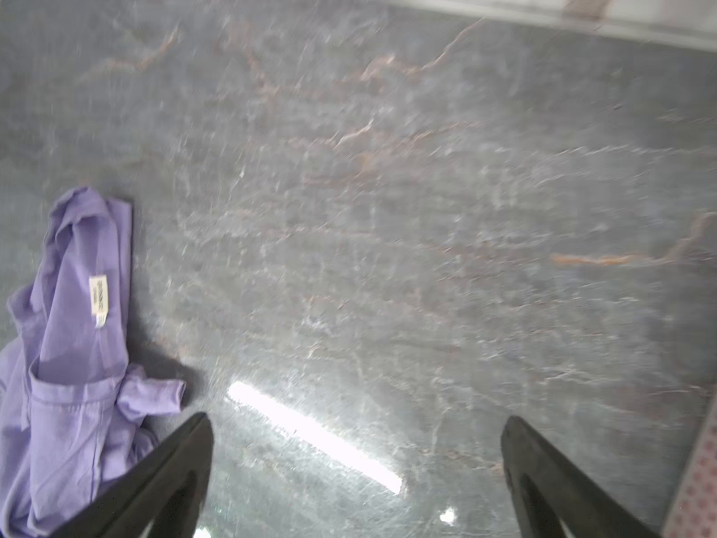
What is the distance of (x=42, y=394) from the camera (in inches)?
11.79

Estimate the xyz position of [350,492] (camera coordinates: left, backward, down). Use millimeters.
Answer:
(8, -293, 198)

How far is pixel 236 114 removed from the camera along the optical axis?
329 mm

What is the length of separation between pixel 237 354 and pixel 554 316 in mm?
303

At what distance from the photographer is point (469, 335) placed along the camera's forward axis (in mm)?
266

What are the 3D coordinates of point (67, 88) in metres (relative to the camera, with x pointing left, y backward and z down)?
(0.400, -0.400, -0.230)

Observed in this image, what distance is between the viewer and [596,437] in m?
0.24

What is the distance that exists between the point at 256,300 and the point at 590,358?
0.30 m

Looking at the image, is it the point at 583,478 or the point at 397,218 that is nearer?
the point at 583,478

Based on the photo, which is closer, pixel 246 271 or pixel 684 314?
pixel 684 314

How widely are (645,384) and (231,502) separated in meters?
0.40

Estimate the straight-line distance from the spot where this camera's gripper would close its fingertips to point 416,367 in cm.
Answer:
19.2

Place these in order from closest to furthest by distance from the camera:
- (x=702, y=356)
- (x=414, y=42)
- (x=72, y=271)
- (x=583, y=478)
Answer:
(x=583, y=478) < (x=702, y=356) < (x=414, y=42) < (x=72, y=271)

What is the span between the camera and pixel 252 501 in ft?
1.05

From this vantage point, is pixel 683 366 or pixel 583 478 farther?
pixel 683 366

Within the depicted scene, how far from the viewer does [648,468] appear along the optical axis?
23.4 centimetres

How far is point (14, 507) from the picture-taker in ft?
1.00

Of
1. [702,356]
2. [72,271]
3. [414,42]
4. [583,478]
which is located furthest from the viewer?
[72,271]

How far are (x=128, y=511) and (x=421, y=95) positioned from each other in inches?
12.20

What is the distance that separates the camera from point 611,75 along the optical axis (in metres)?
0.24

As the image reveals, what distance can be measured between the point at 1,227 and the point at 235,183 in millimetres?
408

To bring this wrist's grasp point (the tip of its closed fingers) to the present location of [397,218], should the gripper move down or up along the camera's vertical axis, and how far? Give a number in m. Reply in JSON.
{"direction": "up", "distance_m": 0.093}

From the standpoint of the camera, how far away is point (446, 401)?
0.888 ft

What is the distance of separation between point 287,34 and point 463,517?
0.47 meters

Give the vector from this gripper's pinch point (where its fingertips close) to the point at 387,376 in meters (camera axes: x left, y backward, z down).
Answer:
(-0.028, -0.188, 0.044)

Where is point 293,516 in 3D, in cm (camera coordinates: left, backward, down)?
(6.6, -30.9, 23.2)

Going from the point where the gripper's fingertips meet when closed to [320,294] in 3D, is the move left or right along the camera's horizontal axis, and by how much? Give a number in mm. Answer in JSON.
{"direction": "left", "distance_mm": 37}
